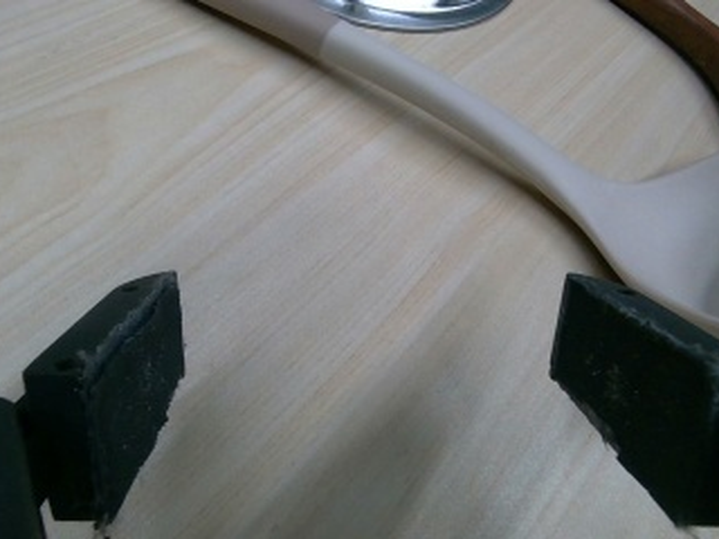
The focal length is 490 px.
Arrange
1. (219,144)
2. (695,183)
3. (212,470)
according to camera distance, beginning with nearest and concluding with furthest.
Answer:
(212,470) < (219,144) < (695,183)

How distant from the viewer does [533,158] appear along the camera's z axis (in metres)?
0.16

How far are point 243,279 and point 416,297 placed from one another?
0.05 metres

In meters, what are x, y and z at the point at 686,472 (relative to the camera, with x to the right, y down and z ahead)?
(0.044, 0.028, 0.069)

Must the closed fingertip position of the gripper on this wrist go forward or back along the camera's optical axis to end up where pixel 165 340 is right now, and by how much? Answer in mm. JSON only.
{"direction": "back", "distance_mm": 32}

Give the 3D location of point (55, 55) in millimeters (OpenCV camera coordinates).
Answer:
(-103, -73, 157)

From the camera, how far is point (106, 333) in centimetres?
6.7

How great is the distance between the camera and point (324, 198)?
5.95 inches

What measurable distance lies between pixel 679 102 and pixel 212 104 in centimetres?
19.4

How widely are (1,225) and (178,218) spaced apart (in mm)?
46

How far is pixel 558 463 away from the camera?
0.13 meters

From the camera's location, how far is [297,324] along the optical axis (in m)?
0.13

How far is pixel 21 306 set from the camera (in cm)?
11.6

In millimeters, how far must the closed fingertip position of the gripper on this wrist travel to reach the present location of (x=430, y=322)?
31

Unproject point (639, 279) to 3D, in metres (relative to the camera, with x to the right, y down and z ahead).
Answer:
(0.085, 0.003, 0.154)

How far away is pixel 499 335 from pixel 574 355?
0.05m

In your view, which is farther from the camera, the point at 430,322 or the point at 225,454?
the point at 430,322

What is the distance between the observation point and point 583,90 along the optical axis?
0.21 m

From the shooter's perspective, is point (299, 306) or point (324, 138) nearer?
point (299, 306)

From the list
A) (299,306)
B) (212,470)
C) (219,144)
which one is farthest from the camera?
(219,144)

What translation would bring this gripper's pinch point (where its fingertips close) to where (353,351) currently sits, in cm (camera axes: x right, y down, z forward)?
(-0.3, 1.4, 1.5)

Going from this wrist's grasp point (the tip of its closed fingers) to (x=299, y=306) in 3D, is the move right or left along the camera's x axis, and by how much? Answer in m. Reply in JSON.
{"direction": "left", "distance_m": 0.018}

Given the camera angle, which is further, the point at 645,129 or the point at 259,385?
the point at 645,129

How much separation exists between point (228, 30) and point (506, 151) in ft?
0.36

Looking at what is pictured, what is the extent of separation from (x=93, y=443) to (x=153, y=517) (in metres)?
0.05

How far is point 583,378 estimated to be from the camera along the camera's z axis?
3.52 inches

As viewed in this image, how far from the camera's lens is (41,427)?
0.198 ft
